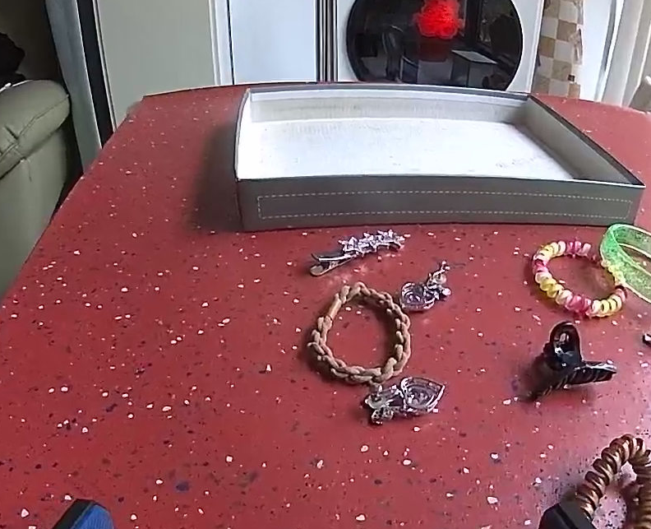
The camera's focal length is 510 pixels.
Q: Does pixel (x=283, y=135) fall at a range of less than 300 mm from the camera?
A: No
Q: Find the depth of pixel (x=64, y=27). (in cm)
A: 95.9 cm
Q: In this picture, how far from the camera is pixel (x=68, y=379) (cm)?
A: 22.0 cm
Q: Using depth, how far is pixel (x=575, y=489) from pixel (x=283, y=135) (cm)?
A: 37.2 cm
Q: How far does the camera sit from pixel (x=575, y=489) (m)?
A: 0.169 m
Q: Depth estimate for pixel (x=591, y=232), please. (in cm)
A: 32.8 cm
